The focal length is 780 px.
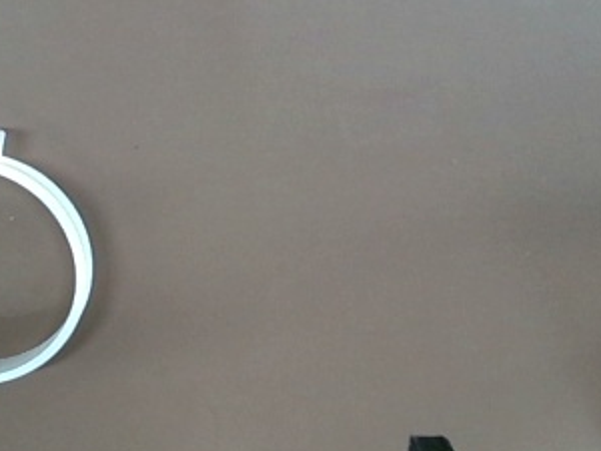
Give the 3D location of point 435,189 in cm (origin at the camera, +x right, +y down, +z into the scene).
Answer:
(9.2, -2.6, 54.3)

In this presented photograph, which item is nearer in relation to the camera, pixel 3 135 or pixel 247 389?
pixel 3 135

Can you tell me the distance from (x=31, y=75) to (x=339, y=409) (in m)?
0.32

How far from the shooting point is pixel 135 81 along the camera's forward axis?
50.5 centimetres

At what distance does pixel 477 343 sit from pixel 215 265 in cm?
19.6

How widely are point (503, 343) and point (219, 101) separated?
0.27m

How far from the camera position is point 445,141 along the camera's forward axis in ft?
1.76

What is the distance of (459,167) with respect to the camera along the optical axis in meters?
0.54

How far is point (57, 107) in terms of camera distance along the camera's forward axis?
0.51 m

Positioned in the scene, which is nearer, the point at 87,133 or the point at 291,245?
the point at 87,133

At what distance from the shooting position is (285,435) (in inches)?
22.78

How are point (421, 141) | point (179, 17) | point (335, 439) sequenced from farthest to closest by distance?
point (335, 439), point (421, 141), point (179, 17)

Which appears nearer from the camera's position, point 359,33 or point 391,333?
point 359,33

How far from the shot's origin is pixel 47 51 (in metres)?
0.49

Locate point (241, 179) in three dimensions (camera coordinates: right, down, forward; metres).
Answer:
(-0.041, -0.032, 0.529)

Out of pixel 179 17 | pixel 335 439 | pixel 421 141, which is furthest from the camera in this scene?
pixel 335 439

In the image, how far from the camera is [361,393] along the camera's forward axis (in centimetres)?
57.6

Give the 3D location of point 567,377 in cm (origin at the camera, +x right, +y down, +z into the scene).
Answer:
(19.1, 10.8, 58.7)

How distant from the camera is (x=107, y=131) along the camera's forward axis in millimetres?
512

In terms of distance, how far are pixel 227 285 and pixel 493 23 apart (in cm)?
25.3

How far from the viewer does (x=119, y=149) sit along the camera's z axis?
515mm

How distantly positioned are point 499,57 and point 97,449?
39.7 cm
